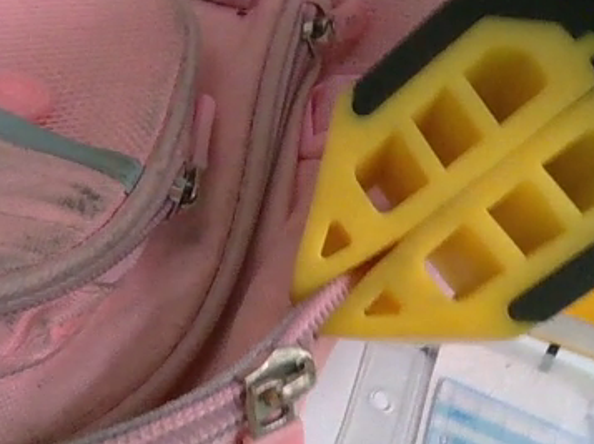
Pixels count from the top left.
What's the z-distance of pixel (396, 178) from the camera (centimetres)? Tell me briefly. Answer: Depth: 11.7cm.
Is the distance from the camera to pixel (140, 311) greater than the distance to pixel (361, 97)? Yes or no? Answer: Yes
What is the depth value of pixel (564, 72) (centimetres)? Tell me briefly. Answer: 10.2cm, roughly.
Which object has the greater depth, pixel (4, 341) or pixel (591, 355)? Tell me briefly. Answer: Pixel (591, 355).
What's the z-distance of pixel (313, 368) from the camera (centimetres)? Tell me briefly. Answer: Maybe 10.4cm.
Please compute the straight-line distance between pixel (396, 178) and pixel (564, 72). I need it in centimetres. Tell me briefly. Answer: Straight line: 3.2cm.
